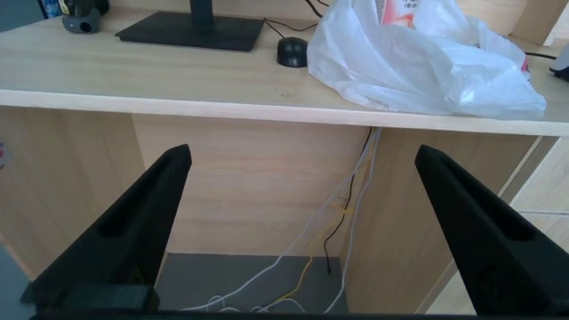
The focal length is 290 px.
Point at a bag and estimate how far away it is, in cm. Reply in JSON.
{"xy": [418, 62], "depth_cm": 27.4}
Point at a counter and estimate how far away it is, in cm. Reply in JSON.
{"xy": [222, 80], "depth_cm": 37.8}
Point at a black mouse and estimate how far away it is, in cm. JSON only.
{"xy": [292, 52], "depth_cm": 42.9}
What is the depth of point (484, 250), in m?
0.09
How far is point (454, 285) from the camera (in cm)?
55.9
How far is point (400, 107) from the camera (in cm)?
32.2
